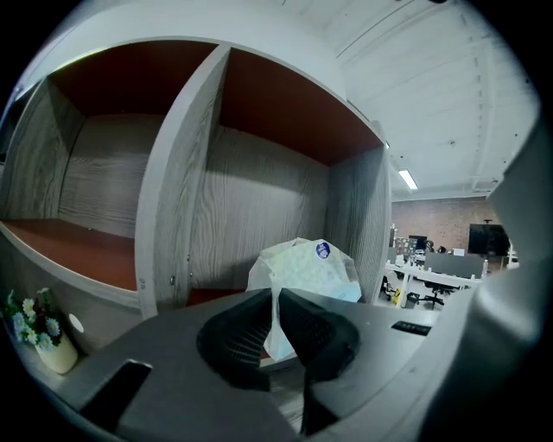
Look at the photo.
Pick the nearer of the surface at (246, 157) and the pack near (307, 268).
the pack near (307, 268)
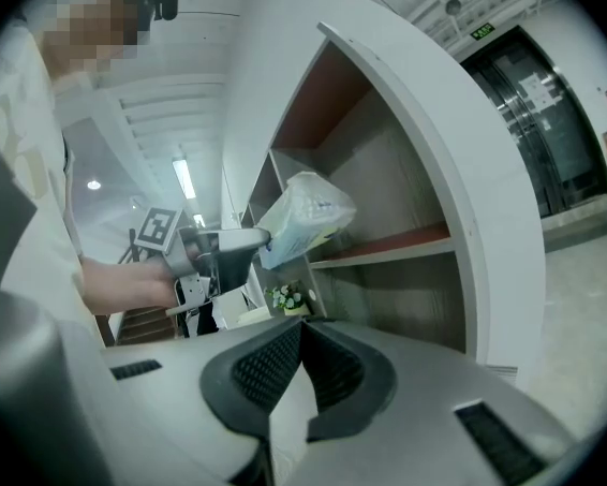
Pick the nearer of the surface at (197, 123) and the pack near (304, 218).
the pack near (304, 218)
